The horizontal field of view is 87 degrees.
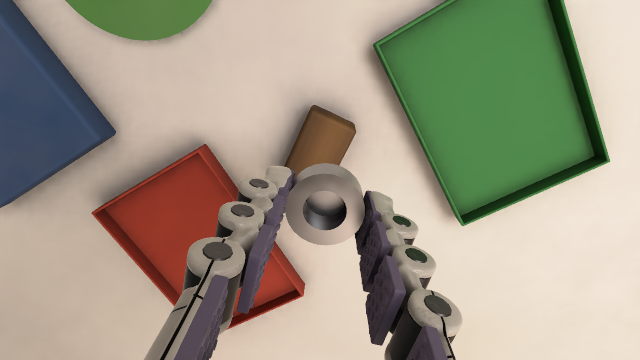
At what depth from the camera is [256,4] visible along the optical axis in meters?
0.22

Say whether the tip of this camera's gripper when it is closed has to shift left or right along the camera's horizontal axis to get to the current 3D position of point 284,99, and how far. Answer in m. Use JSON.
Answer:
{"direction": "left", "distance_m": 0.027}

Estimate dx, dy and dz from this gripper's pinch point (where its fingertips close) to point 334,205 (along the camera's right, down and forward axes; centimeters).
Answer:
(0.5, -0.4, 1.9)

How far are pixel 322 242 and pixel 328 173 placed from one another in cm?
3.4

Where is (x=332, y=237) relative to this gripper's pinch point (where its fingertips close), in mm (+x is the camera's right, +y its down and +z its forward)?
(4, 10, 9)

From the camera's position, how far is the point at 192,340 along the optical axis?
0.07 metres

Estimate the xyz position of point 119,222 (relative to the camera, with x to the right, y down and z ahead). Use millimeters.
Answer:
(-161, 34, 272)

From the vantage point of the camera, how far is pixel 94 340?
330mm

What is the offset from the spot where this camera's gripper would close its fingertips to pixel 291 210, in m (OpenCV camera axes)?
(-0.015, -0.003, 0.005)

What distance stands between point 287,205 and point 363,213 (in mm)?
34

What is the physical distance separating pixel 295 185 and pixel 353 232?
35 millimetres

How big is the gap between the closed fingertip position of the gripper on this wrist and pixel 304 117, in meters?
0.11

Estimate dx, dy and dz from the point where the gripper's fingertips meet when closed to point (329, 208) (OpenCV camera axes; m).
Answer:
(0.003, -0.003, 0.020)

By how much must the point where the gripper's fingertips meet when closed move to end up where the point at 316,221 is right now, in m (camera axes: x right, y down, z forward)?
(-0.003, 0.003, 0.014)

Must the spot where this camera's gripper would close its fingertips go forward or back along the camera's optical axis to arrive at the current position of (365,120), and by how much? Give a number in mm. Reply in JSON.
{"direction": "forward", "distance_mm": 92}

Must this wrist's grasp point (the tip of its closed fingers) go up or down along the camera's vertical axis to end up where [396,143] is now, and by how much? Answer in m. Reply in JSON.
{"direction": "up", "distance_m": 0.043}

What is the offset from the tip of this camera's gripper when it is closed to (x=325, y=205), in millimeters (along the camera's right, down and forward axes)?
(1, -4, 19)

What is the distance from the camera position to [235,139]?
0.25 metres

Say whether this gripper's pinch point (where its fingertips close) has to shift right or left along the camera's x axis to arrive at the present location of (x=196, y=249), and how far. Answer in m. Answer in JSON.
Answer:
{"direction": "left", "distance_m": 0.034}

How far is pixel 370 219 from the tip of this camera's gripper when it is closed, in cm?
2.0
